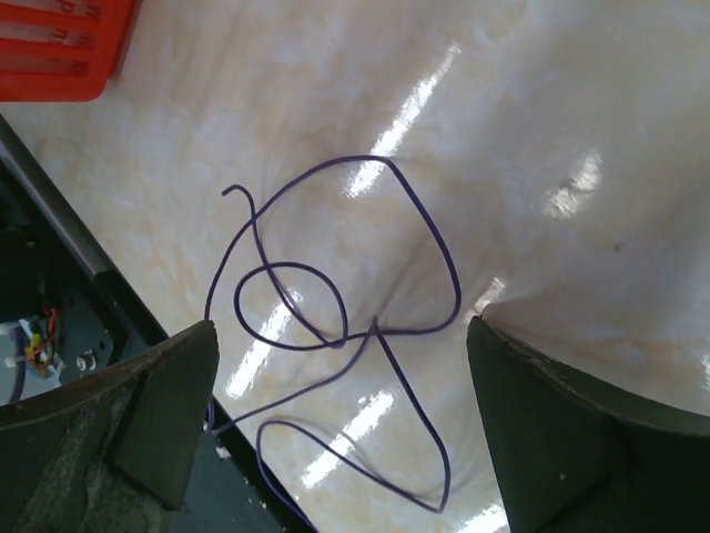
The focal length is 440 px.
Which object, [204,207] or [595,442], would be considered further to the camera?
[204,207]

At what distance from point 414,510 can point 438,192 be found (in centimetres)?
13.2

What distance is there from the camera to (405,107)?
0.501 ft

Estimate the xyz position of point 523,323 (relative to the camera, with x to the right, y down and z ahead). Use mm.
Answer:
(56, 18, 144)

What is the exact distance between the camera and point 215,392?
9.49 inches

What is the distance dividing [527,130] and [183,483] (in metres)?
0.14

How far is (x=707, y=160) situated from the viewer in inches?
4.39

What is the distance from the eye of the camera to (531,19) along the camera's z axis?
127 millimetres

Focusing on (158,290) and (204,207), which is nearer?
(204,207)

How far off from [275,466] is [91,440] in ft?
0.55

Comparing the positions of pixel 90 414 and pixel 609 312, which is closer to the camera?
pixel 90 414

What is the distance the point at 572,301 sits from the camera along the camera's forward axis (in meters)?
0.14

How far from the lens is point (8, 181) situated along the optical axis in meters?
0.32

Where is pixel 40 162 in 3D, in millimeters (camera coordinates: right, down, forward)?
(-221, -76, 302)

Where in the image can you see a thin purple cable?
[333,333]

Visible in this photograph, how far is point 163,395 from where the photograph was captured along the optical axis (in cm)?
10.3

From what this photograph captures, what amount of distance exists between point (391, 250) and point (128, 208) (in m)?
0.17

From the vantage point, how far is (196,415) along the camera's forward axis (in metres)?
0.13
